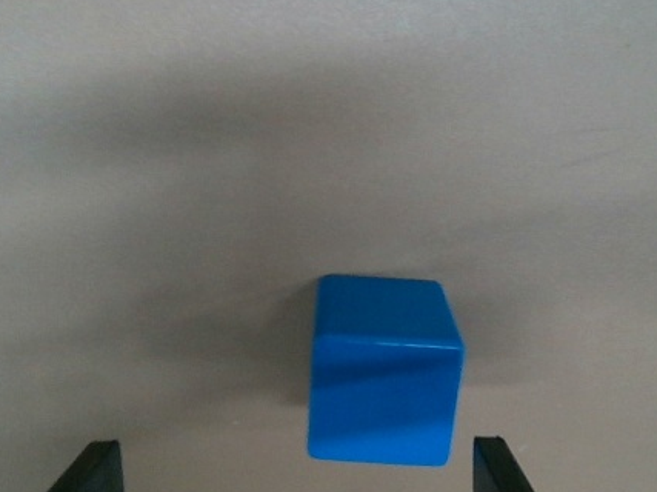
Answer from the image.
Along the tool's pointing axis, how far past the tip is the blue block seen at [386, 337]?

Projected onto the approach axis, the distance from the fingertips to the blue block seen at [386, 337] comes to 33 millimetres.

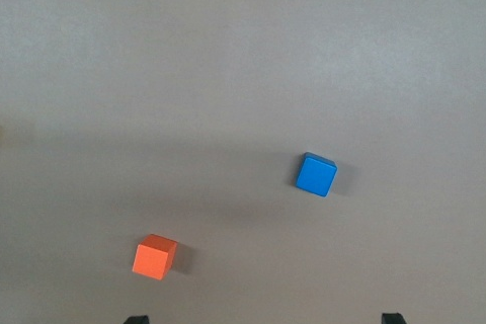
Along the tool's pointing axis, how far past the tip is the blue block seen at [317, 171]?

Projected onto the approach axis, the distance from the fingertips to the blue block seen at [317, 171] comes to 424 millimetres.

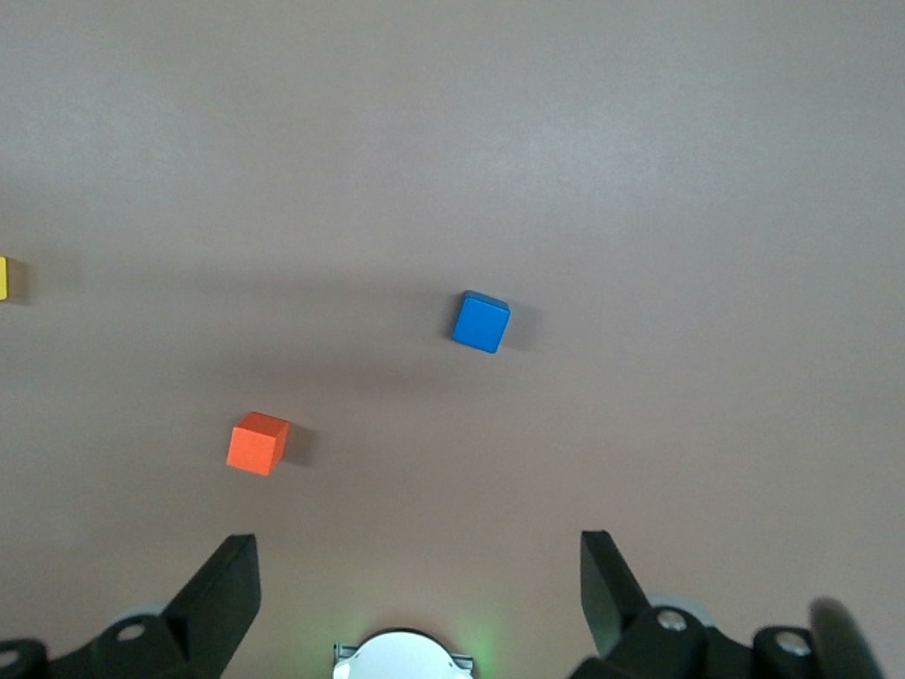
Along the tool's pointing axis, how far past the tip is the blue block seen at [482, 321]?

Projected onto the approach axis, the distance from the fingertips to the blue block seen at [482, 321] comes to 414 millimetres.

